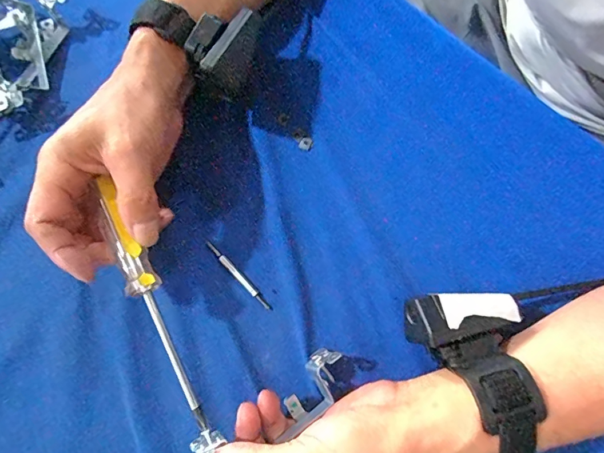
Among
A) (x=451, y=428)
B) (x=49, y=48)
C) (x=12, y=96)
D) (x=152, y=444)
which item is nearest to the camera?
(x=451, y=428)

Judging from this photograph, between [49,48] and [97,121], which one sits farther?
[49,48]

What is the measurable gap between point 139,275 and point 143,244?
0.02m

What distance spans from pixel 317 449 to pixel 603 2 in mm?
287

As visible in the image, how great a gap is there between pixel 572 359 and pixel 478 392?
6.1cm

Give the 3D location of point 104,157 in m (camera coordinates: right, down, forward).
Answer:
(-0.123, -0.043, 0.267)

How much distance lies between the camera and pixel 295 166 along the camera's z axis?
0.38 m

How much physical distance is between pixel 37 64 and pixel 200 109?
0.530 ft

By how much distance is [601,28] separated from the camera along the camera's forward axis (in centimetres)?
25.1

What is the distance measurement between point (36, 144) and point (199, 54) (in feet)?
0.56

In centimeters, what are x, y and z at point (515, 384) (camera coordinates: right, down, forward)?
(11.8, 8.7, 23.6)

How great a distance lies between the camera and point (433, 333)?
25.4 cm

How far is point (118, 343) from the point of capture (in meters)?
0.31

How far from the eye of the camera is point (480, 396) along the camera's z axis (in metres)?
0.23

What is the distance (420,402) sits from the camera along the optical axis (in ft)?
0.79

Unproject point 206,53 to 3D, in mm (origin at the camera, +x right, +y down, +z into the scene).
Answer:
(-68, -123, 305)

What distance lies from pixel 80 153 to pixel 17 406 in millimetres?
193

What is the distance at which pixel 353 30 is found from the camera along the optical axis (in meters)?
0.40

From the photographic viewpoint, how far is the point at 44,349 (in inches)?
12.45

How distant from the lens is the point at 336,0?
15.09 inches

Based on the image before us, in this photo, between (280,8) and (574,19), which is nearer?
(574,19)

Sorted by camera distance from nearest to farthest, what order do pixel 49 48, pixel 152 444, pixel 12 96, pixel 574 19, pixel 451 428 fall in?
pixel 451 428, pixel 574 19, pixel 152 444, pixel 12 96, pixel 49 48

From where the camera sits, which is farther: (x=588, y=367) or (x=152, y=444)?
(x=152, y=444)
